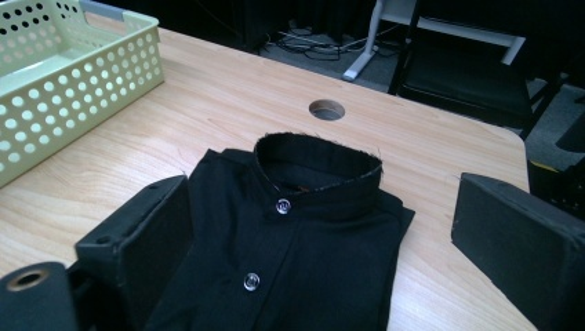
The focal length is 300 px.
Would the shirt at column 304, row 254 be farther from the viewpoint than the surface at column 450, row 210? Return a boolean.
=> False
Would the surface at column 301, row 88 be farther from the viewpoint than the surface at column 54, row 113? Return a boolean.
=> True
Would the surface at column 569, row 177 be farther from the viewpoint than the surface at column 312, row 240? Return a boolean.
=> True
